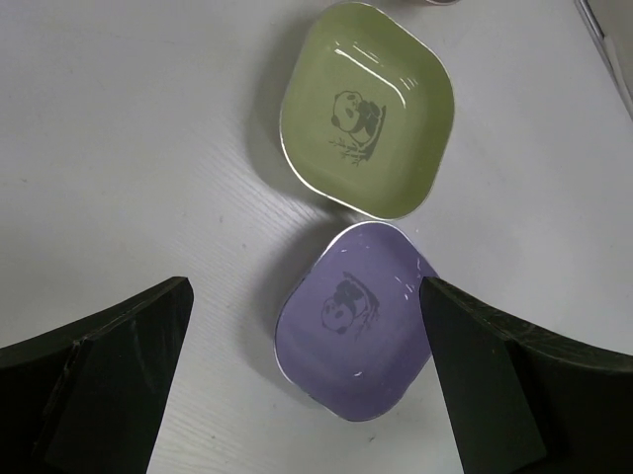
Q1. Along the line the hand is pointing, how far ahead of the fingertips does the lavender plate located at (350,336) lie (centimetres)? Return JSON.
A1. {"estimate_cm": 7}

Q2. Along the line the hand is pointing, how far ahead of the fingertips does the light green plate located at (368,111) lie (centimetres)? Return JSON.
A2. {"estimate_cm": 20}

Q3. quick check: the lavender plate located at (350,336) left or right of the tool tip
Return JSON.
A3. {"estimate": "right"}

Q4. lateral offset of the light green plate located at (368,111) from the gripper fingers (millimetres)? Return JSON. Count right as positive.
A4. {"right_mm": 47}

